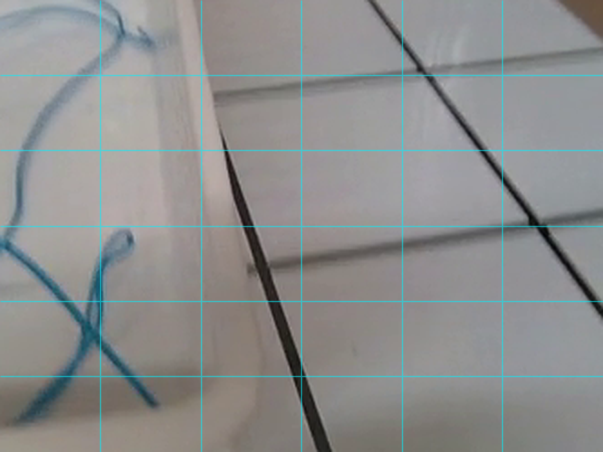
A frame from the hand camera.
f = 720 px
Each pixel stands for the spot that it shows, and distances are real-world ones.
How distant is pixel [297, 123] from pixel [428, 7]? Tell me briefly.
Somewhere around 4.8 inches.
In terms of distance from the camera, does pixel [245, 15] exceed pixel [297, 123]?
Yes.
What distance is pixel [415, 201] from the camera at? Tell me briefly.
About 10.5 inches from the camera.
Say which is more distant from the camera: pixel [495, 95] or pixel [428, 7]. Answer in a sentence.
Pixel [428, 7] is the more distant one.
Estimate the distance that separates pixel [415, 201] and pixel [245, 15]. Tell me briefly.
~5.9 inches
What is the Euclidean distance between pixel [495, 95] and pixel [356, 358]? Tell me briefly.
Best guess: 6.3 inches.
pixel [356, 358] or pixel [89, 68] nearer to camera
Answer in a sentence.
Pixel [356, 358] is nearer the lens.
